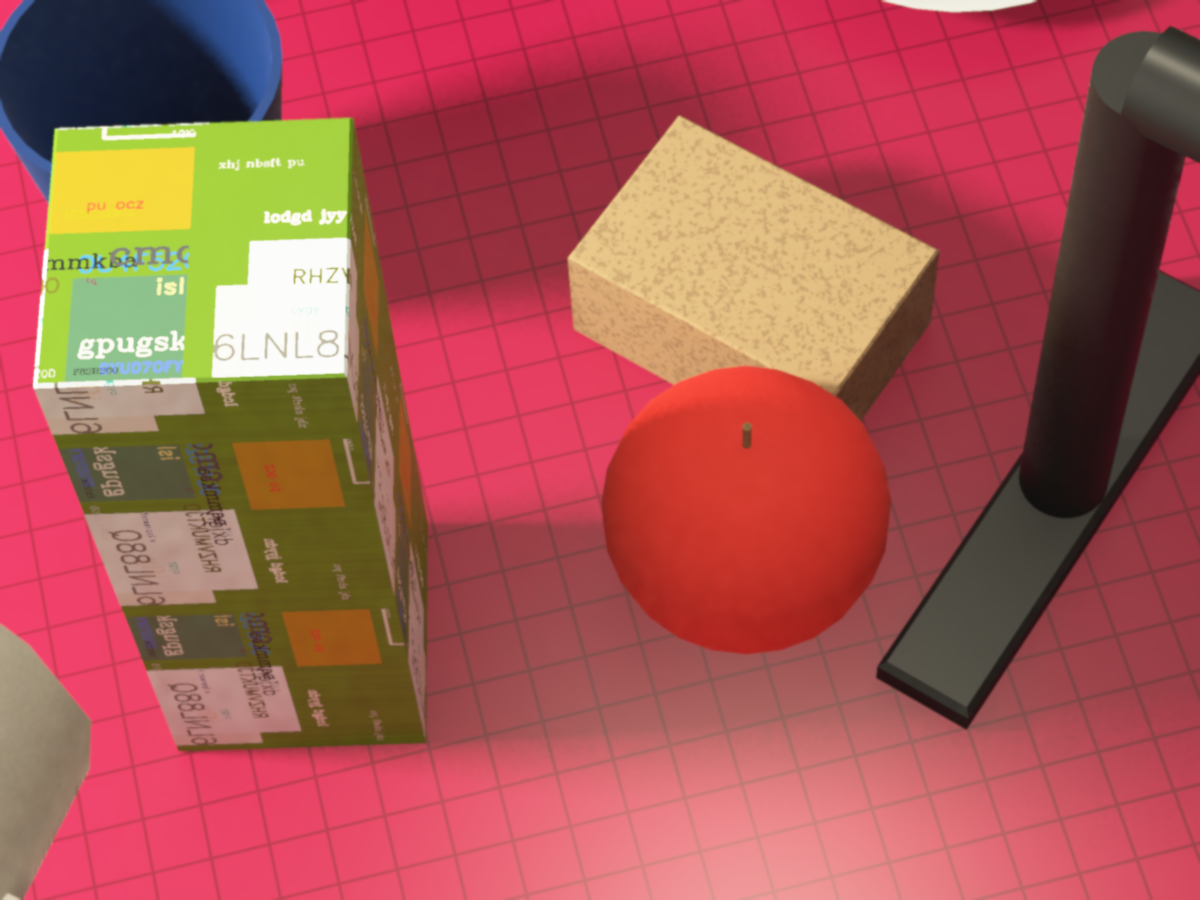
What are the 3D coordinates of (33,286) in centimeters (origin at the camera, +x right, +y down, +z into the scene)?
(-17.7, -5.1, 93.8)

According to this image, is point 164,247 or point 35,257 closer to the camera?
point 164,247

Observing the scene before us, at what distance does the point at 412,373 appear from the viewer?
91.7 centimetres

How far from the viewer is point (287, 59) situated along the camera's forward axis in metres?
0.977

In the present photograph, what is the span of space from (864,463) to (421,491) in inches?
5.22

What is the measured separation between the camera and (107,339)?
0.682 m

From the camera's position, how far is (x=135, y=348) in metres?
0.681

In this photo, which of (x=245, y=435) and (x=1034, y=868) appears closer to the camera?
(x=245, y=435)

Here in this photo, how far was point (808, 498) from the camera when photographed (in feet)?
2.665

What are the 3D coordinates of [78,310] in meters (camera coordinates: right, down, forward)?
(-0.119, -0.032, 0.686)

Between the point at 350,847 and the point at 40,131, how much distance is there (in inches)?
9.16

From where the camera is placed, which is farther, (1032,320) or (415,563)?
(1032,320)

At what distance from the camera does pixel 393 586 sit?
77.2cm

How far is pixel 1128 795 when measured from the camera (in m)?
0.842

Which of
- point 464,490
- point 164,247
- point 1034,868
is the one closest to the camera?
point 164,247

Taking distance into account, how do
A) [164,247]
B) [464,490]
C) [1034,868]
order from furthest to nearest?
1. [464,490]
2. [1034,868]
3. [164,247]

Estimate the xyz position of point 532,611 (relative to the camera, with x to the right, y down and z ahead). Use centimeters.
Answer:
(-2.0, 4.7, 87.7)

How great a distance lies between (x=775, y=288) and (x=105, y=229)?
0.246 metres

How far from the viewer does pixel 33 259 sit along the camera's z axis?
37.10 inches

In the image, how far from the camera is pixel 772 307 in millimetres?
875

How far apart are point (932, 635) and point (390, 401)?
0.179 m

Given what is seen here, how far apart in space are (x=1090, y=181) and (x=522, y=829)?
0.250 m

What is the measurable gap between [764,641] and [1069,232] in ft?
0.492
